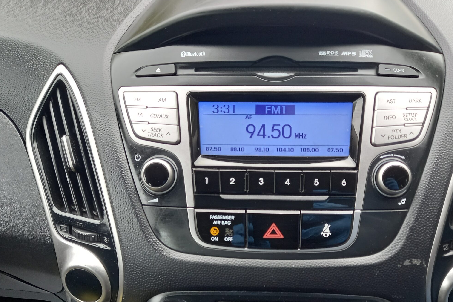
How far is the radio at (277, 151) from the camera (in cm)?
36.2
